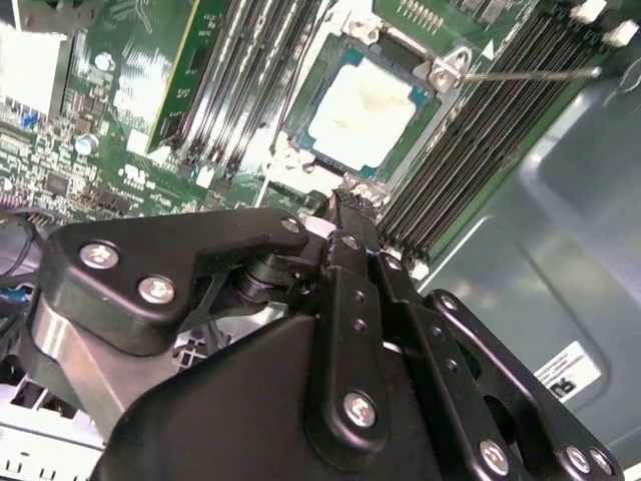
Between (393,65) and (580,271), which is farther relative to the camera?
(393,65)

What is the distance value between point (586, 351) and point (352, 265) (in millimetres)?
102

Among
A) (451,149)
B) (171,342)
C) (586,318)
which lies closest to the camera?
(171,342)

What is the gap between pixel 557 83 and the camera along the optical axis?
0.194 meters

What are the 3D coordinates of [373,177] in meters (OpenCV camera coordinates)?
(0.030, -0.033, 0.218)

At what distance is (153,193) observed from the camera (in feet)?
0.744

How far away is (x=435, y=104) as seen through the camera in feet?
0.655

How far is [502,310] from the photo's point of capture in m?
0.191

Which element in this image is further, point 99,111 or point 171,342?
point 99,111

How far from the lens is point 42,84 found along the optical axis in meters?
0.186

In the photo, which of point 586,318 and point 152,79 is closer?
point 586,318

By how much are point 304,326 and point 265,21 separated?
15.1 cm

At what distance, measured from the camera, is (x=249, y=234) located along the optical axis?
0.099 meters

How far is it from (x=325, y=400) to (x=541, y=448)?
0.055 metres

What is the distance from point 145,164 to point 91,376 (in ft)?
0.578

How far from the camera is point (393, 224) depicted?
0.238m

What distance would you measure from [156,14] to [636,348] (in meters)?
0.231

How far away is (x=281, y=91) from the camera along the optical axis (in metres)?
0.195

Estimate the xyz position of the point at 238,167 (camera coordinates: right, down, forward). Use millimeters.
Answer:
(-44, -39, 217)

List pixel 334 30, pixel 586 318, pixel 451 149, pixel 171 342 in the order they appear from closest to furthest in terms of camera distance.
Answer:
1. pixel 171 342
2. pixel 586 318
3. pixel 334 30
4. pixel 451 149

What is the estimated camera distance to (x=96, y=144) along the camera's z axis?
20.9cm

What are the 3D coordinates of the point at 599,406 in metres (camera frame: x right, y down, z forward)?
(0.097, 0.058, 0.135)

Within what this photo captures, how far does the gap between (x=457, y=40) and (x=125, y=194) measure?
0.193 m
